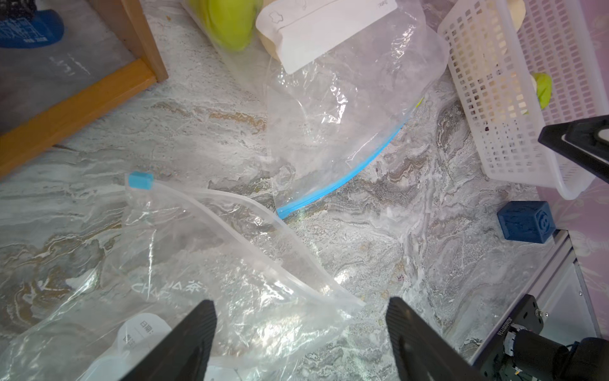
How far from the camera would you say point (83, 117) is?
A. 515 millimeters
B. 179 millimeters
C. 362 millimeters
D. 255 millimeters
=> B
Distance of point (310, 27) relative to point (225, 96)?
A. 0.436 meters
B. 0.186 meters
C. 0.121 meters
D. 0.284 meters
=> C
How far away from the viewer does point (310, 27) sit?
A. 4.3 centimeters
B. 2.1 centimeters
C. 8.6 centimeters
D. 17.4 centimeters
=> D
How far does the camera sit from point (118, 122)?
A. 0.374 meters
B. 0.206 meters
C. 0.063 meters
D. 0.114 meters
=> B
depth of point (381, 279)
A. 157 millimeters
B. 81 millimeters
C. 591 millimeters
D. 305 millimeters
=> D
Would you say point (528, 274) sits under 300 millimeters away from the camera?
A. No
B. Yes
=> A
